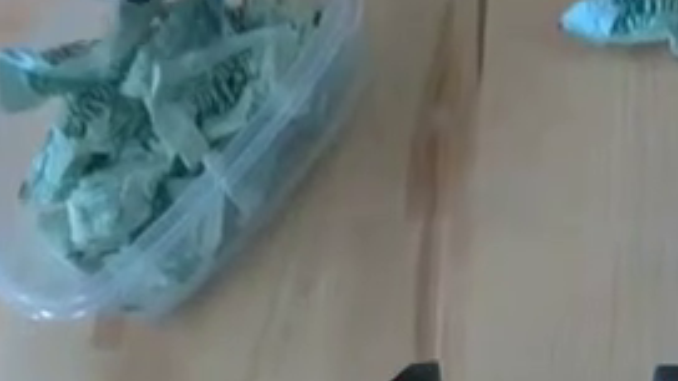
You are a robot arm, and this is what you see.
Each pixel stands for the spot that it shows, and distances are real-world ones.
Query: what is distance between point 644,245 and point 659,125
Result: approx 4.1 cm
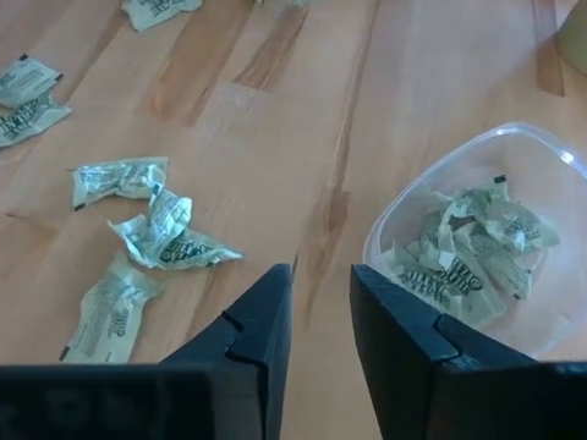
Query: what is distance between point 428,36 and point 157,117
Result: approx 23.3 cm
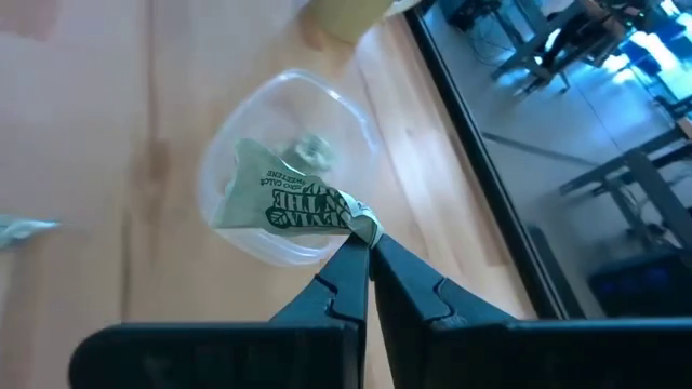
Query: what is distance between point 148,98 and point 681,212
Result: approx 285.7 cm
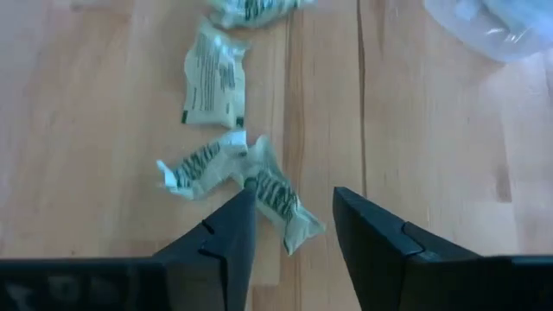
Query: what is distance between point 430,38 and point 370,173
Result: approx 9.4 cm
